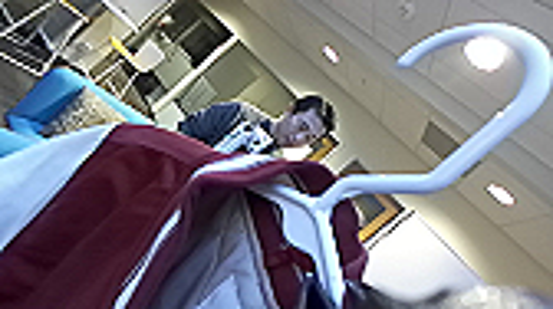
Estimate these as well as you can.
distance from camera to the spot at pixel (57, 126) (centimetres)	160.8
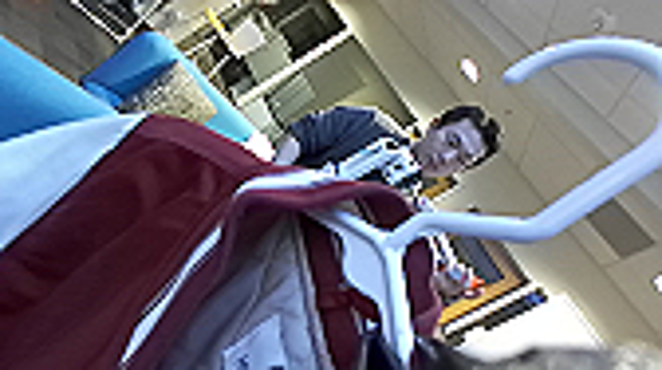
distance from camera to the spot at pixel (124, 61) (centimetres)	154.3
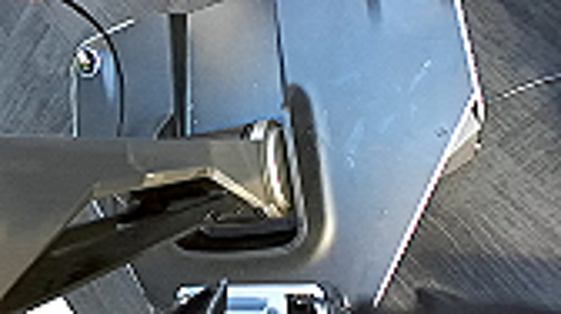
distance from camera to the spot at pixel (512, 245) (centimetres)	59.9
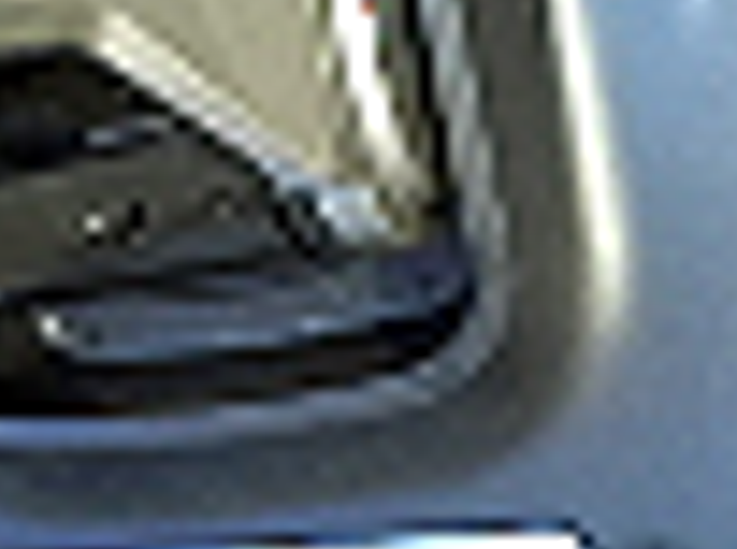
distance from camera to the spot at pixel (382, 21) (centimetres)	34.7
